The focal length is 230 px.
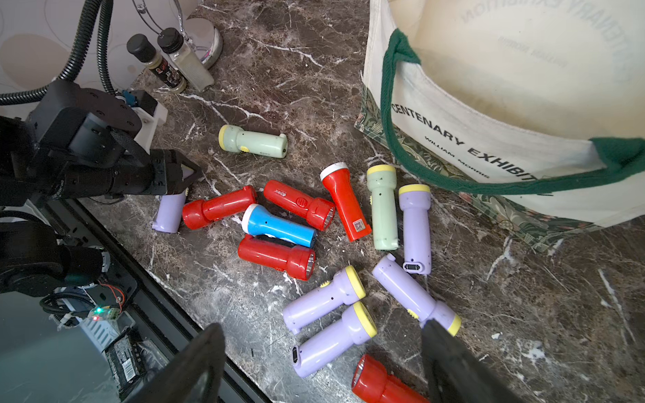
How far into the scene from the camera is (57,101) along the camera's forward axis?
0.21 meters

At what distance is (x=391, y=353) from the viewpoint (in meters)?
0.33

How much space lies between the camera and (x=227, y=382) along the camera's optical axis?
0.35 metres

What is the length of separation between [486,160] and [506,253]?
0.19 metres

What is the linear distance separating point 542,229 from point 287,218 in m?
0.37

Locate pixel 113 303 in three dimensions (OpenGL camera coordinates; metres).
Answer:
(-0.359, -0.163, -0.396)

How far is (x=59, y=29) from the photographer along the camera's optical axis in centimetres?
45.6

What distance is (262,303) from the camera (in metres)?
0.37

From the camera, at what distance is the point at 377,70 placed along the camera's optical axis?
0.947 ft

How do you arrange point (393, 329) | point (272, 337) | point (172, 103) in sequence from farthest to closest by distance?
point (172, 103) > point (272, 337) > point (393, 329)

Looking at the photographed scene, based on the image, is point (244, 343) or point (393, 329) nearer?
point (393, 329)

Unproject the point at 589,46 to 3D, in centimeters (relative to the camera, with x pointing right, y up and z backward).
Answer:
(29.5, 15.9, -25.6)

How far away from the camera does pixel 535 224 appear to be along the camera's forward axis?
1.024 ft

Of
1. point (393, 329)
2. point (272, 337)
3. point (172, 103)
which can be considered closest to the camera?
point (393, 329)

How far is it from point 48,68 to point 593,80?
898mm

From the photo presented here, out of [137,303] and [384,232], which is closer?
[384,232]

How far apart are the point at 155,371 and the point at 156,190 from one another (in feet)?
0.87

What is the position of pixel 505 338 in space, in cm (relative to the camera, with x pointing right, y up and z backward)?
(24.8, -17.3, -31.3)

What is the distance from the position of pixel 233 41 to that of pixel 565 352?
0.78 meters

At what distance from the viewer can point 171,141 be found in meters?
0.48

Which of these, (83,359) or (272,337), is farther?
(83,359)

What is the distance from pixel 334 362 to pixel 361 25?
0.59 meters

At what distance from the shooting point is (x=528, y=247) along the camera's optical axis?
0.34 metres
